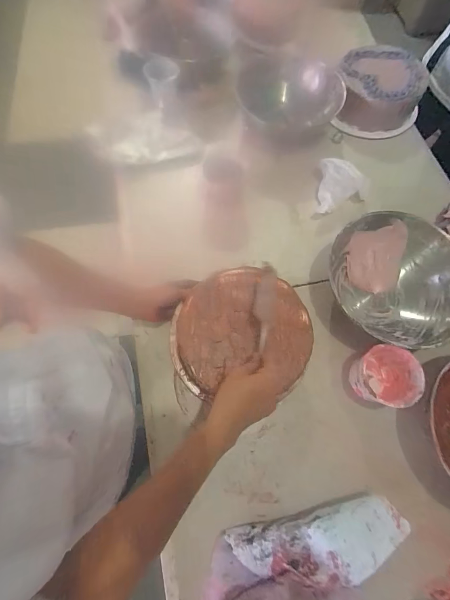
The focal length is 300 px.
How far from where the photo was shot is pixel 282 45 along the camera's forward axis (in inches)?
30.13

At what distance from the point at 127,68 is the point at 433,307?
95.8 cm

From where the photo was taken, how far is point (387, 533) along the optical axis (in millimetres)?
384

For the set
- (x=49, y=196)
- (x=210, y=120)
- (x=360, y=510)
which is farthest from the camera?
(x=210, y=120)

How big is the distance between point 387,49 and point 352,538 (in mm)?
948

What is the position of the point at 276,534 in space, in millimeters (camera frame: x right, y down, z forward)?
(70, 318, 403)

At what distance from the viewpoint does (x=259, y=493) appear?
45.5 cm

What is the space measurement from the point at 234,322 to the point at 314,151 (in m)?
0.492

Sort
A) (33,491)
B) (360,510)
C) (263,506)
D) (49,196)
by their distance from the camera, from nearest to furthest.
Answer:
(33,491), (360,510), (263,506), (49,196)

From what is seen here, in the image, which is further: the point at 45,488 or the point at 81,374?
the point at 81,374

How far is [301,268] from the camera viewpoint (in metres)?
0.585

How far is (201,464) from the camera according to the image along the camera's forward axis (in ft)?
0.987

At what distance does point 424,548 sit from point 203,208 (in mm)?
691

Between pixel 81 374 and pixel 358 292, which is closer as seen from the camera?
pixel 81 374

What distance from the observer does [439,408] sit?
0.508 meters

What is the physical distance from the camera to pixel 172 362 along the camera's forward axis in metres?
0.500

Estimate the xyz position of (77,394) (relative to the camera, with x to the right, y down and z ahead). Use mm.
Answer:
(-140, 90, 283)

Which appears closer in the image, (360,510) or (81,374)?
(81,374)

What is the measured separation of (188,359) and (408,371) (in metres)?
0.345

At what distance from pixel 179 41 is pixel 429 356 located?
3.058 ft

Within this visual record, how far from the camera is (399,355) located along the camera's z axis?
0.473m

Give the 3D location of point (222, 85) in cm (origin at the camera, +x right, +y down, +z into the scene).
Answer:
(-0.6, -52.0, 72.0)

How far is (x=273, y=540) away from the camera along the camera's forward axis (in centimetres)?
40.1
